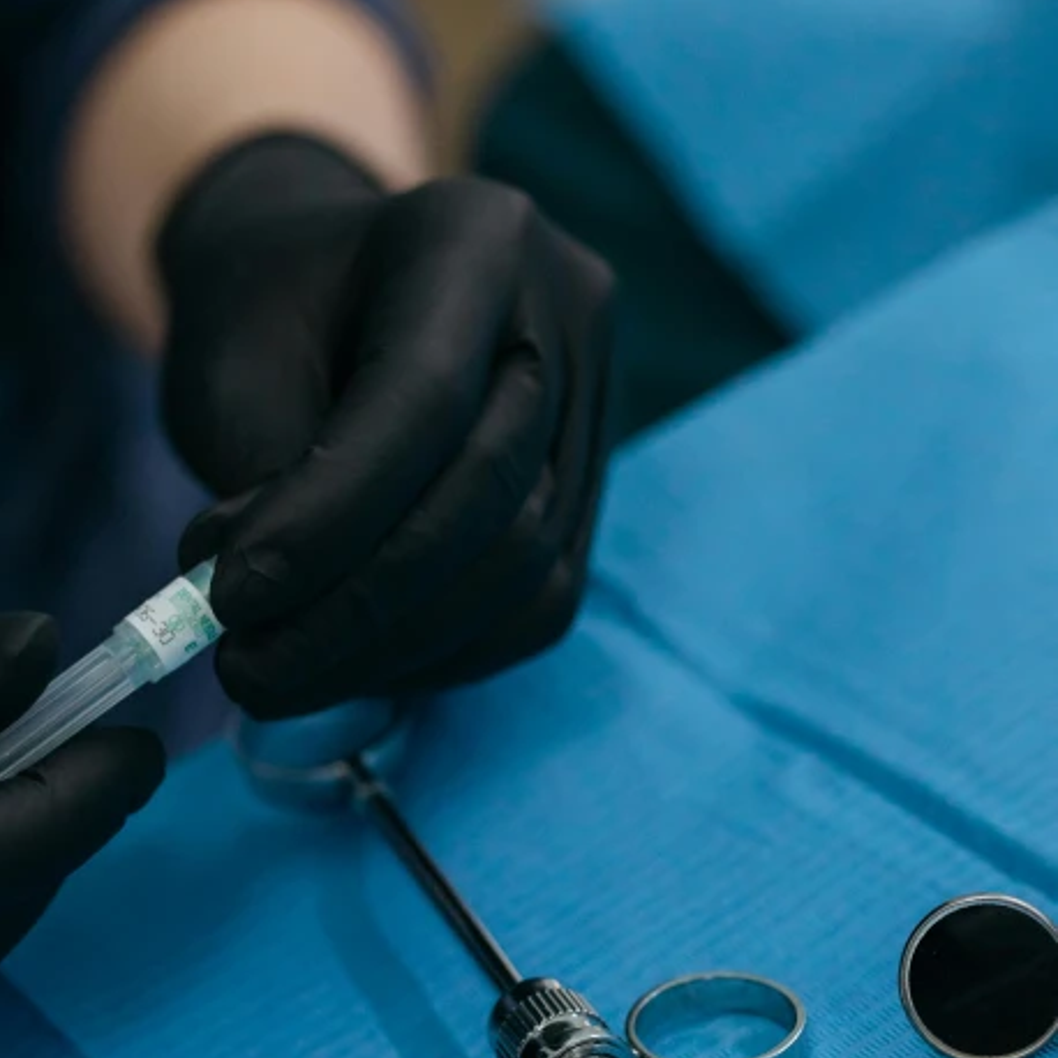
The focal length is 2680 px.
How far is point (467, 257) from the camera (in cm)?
52.8
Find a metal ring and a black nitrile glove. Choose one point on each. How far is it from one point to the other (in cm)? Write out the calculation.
Metal ring: pixel (708, 1003), depth: about 48.3 cm
Black nitrile glove: pixel (382, 421), depth: about 50.0 cm
Offset in the image plane: about 12.3 cm
Depth offset = 50.0 - 48.3 = 1.7 cm
Total distance = sqrt(offset in the image plane^2 + depth offset^2) = sqrt(12.3^2 + 1.7^2) = 12.4 cm
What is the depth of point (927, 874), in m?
0.498
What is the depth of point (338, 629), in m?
0.509
